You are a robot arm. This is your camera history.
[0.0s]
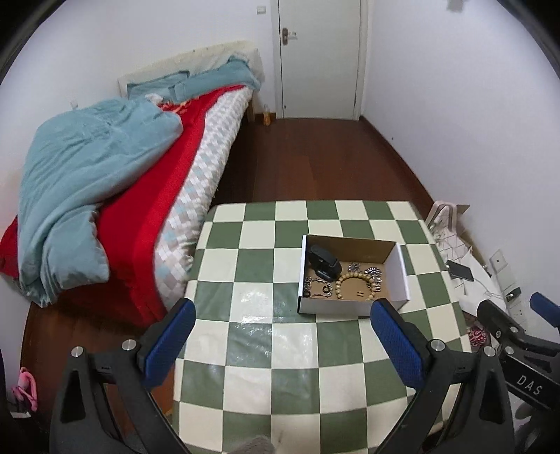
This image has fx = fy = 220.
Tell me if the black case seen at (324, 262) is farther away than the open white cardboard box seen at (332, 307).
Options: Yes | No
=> Yes
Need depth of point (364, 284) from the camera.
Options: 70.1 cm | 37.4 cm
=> 37.4 cm
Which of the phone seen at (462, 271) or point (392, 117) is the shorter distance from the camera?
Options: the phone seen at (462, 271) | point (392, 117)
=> the phone seen at (462, 271)
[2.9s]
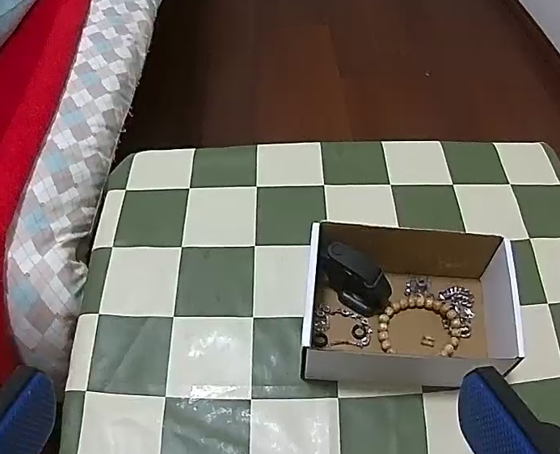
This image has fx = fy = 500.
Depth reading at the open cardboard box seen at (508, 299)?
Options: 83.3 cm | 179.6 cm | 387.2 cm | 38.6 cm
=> 38.6 cm
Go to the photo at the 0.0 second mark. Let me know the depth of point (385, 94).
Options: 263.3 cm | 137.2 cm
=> 137.2 cm
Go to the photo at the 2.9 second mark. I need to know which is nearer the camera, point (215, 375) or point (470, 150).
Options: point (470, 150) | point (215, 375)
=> point (215, 375)
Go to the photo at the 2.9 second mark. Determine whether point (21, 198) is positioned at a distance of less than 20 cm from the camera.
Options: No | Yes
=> No
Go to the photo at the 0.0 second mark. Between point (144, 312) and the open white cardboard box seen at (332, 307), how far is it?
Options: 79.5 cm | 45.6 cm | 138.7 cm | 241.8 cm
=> 45.6 cm
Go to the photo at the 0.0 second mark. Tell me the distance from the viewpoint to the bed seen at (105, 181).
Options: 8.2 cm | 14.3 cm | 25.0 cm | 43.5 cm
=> 43.5 cm
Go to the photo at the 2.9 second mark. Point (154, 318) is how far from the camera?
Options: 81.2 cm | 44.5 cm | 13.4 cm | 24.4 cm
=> 44.5 cm
